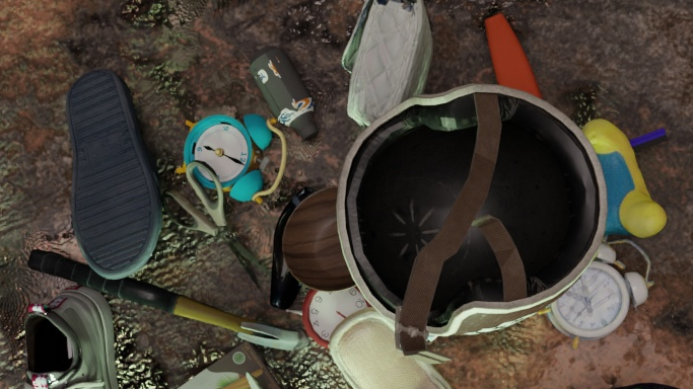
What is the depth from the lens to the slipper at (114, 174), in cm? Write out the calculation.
Edge pixels: (110, 70), (118, 279)
True size across the line of sight ≈ 24.1 cm
Apparent size = √((118 - 110)² + (279 - 70)²) = 209 px
Focal length ≈ 930 px
Distance = focal length × true size / apparent size = 930 × 24.1 / 209 = 107.2 cm
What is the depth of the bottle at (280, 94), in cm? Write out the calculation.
Edge pixels: (262, 52), (312, 139)
True size across the line of sight ≈ 11.3 cm
Apparent size = √((312 - 262)² + (139 - 52)²) = 100 px
Distance = focal length × true size / apparent size = 930 × 11.3 / 100 = 105.1 cm
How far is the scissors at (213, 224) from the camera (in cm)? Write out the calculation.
Edge pixels: (184, 165), (260, 288)
True size across the line of sight ≈ 16.6 cm
Apparent size = √((260 - 184)² + (288 - 165)²) = 145 px
Distance = focal length × true size / apparent size = 930 × 16.6 / 145 = 106.5 cm
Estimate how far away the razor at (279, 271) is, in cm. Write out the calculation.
Edge pixels: (298, 190), (285, 310)
True size across the line of sight ≈ 13.6 cm
Apparent size = √((298 - 285)² + (310 - 190)²) = 121 px
Distance = focal length × true size / apparent size = 930 × 13.6 / 121 = 104.5 cm
